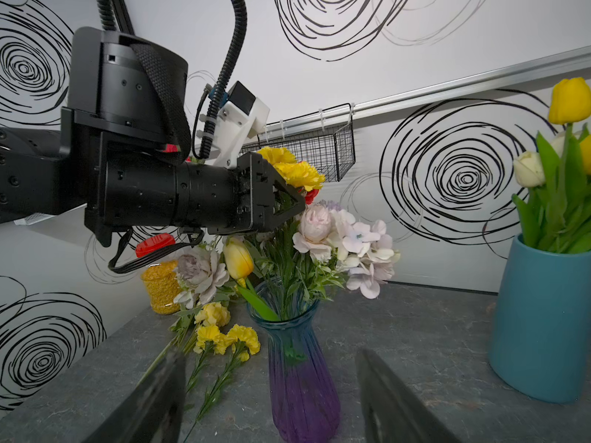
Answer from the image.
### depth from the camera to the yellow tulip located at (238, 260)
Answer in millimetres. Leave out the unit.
280

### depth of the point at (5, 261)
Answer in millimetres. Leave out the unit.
515

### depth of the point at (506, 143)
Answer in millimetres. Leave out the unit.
529

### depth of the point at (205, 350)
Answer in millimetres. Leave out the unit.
529

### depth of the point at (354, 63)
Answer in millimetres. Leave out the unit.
571

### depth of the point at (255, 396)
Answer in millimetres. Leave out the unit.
447

